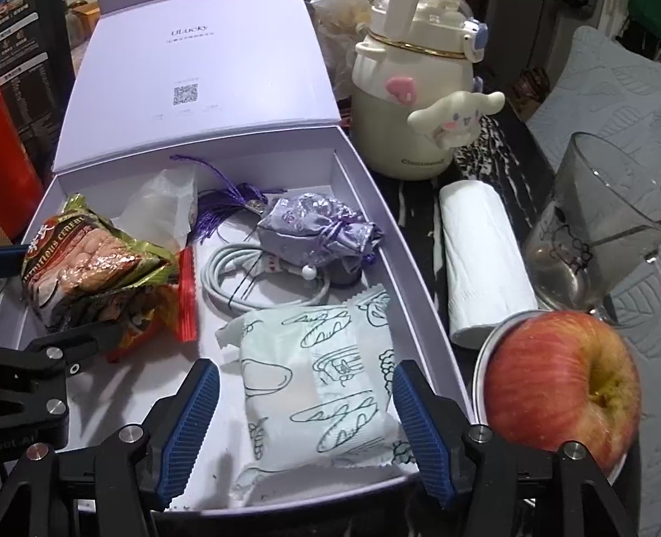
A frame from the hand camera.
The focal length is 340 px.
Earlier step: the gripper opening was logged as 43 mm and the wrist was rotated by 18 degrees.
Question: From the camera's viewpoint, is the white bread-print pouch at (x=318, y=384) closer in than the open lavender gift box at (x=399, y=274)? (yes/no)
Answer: yes

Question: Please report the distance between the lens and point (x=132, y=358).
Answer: 6.6 inches

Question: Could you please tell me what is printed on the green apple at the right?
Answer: The apple at the right is actually red and yellowish rather than green, and no print is visible on it.

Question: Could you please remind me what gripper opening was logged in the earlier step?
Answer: The gripper opening was logged as 43 mm.

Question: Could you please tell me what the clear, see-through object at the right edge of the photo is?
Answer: It is a transparent glass or cup with a dark design on its side.

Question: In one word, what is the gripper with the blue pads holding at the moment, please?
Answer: Nothing

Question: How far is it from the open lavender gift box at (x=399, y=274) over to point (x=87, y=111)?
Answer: 10.3 inches

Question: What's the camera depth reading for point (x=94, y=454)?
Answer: 2.4 inches

